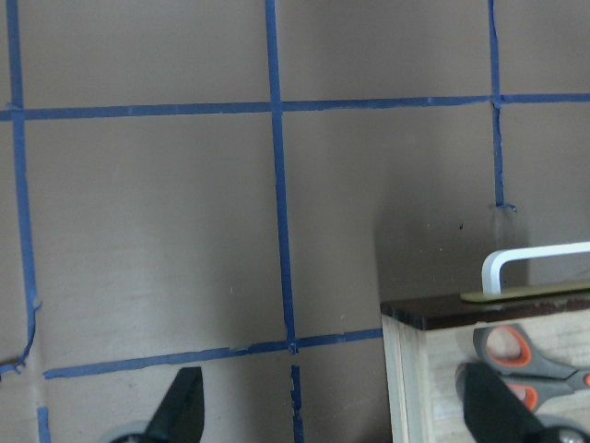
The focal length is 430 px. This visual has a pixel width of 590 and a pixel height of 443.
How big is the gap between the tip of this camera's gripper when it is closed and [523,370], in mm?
266

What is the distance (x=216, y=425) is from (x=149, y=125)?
0.993 ft

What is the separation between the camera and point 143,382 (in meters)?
0.417

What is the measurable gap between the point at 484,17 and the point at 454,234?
0.241 metres

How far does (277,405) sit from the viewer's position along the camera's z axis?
1.438ft

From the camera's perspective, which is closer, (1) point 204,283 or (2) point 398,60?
(1) point 204,283

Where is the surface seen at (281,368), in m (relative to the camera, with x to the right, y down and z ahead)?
(-0.016, 0.149, 0.439)

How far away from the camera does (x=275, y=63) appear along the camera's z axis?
432 mm

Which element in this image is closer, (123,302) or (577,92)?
(123,302)

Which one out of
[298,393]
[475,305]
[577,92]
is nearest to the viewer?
[475,305]

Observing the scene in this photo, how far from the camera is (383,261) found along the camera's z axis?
0.454m

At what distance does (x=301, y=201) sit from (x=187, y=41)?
19.2 centimetres

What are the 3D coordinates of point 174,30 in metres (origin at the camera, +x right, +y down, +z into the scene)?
(-0.119, -0.187, 0.416)

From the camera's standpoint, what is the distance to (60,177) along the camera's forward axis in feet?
1.318

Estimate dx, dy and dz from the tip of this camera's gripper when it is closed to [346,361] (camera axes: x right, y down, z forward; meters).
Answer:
(0.039, 0.088, 0.289)

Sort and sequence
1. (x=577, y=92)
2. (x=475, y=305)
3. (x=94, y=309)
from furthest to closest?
1. (x=577, y=92)
2. (x=94, y=309)
3. (x=475, y=305)

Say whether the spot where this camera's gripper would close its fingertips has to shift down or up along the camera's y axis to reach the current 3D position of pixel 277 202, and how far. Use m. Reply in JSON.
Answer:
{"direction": "up", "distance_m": 0.078}

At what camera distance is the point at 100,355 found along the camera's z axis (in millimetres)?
410

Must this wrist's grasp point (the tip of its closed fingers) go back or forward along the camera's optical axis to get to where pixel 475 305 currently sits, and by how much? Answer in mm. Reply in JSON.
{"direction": "forward", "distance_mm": 136}

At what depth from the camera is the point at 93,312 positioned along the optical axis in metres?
0.408

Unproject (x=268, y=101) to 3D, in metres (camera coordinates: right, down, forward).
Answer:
(-0.029, -0.122, 0.432)

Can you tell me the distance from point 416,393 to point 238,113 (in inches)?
11.73

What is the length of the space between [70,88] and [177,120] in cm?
10.1

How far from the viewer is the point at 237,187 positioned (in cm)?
42.9

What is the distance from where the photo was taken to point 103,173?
408mm

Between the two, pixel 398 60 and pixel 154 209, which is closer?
pixel 154 209

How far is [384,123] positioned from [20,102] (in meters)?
0.353
